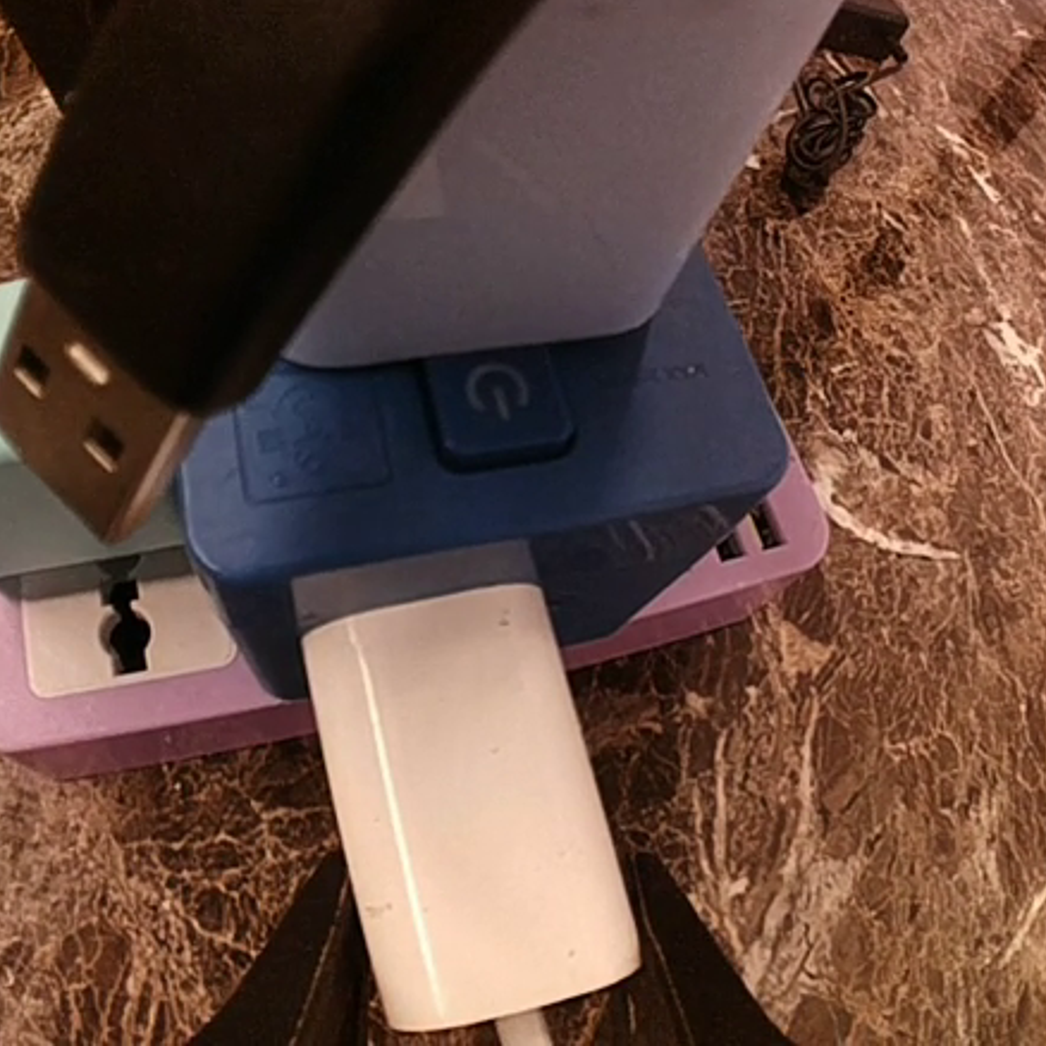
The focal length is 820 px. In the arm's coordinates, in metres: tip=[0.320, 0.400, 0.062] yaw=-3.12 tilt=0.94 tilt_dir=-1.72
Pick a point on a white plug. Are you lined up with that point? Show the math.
White plug: at (478, 848)
Spot straight below the gripper: (493, 890)
Error right in the image ≈ -0.007 m
Error up in the image ≈ 0.005 m
Image right, in the arm's axes = (cos(yaw), sin(yaw)) = (cos(-3.12), sin(-3.12)) = (-1.000, -0.022)
Image up, in the arm's axes = (-sin(yaw), cos(yaw)) = (0.022, -1.000)
Move = error right · image right + error up · image up = -0.007 · (-1.000, -0.022) + 0.005 · (0.022, -1.000) = (0.007, -0.005) m
Target = tip + move = (0.320, 0.400) + (0.007, -0.005) = (0.327, 0.395) m
Length of the move = √(0.007² + (-0.005)²) = 0.009 m
Lined up (within 0.02 m)? 0.009 < 0.02, so yes
